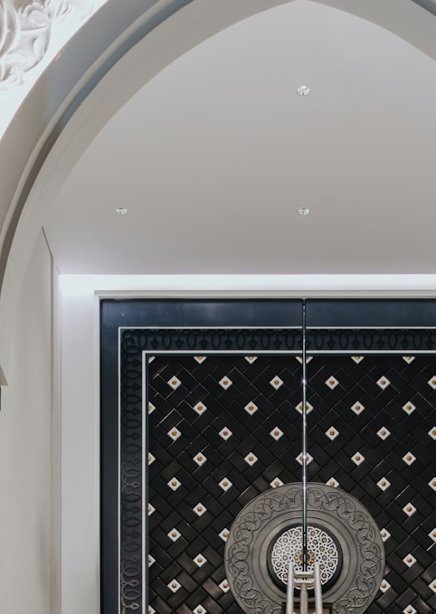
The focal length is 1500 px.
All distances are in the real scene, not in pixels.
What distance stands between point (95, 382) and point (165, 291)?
918 millimetres

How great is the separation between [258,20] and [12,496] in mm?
3703

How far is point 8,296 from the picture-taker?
5722 mm

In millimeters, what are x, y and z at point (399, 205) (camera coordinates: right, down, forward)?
(1244, -695, 10245)

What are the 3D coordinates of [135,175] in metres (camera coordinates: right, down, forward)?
(-0.53, -0.84, 9.71)

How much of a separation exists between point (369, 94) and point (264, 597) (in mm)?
4910

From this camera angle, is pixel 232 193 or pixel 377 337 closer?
pixel 232 193

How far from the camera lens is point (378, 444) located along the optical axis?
39.0 ft

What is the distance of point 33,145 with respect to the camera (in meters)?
5.63

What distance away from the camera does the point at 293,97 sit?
8403 mm

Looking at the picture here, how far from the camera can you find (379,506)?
11.8 m

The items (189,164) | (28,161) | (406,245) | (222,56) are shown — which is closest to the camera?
(28,161)

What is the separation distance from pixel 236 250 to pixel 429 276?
1.67 m

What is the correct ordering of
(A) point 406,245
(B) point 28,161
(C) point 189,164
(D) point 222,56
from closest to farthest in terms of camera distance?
(B) point 28,161 < (D) point 222,56 < (C) point 189,164 < (A) point 406,245

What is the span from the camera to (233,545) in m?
11.8

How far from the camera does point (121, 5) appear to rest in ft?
18.8

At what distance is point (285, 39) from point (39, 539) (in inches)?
185

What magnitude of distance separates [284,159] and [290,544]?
12.2ft

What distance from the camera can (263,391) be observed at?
12007 millimetres

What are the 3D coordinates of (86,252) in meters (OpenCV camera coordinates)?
(-1.00, -0.41, 11.47)

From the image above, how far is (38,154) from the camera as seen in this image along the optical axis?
18.5ft

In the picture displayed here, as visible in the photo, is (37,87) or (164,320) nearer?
(37,87)

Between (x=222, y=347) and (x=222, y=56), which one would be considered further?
(x=222, y=347)
